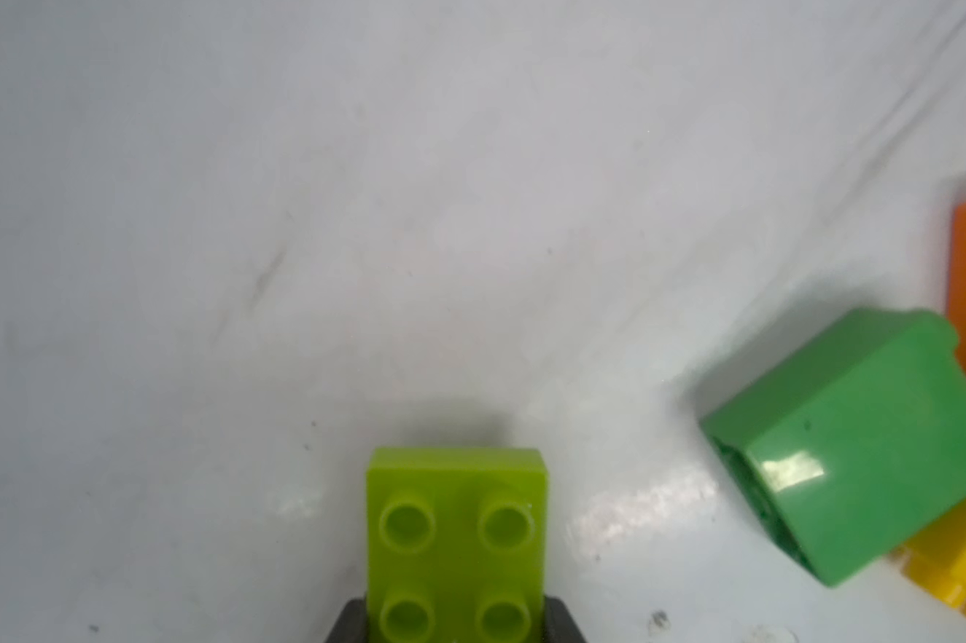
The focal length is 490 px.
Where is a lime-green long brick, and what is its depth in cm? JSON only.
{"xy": [455, 505], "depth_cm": 7.9}
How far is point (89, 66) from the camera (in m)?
0.089
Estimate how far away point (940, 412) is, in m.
0.084
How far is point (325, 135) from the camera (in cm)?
9.1
